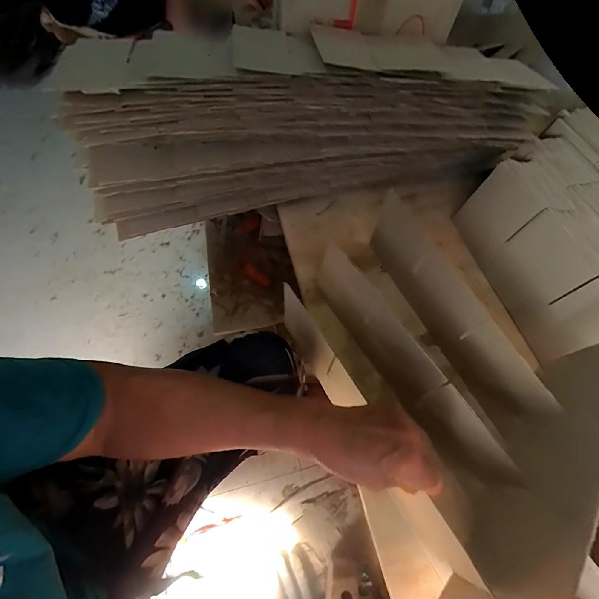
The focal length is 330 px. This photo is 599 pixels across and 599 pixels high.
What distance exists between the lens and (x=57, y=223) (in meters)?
0.94

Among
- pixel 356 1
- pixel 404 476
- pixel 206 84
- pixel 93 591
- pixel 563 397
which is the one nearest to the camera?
pixel 404 476

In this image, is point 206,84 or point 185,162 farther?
point 185,162

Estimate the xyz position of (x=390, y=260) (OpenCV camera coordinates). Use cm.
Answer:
(14.9, -6.5, 54.0)

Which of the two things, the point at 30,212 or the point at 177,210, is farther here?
the point at 30,212

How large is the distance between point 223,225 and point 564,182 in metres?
0.61

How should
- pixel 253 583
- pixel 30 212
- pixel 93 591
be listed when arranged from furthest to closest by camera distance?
pixel 30 212
pixel 253 583
pixel 93 591

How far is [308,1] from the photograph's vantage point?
0.49 m

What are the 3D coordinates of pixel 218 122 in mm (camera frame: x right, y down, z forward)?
(-118, -259, 481)

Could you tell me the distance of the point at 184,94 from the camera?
439 mm

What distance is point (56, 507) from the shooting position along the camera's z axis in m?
0.30

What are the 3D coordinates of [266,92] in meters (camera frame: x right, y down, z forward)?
(-0.045, -0.284, 0.450)

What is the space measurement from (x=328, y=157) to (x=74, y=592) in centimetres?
59.8

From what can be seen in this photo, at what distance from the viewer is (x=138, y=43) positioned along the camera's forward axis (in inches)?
18.90

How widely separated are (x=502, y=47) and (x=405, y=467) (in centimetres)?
108.1

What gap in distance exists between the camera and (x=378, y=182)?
1.999 ft

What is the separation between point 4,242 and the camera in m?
0.90

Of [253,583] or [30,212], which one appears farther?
[30,212]

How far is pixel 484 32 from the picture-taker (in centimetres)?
92.1

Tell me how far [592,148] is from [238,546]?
95.8cm

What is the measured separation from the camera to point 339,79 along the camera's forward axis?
1.489 feet

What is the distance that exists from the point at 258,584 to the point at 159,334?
591 millimetres

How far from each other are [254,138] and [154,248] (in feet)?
1.86
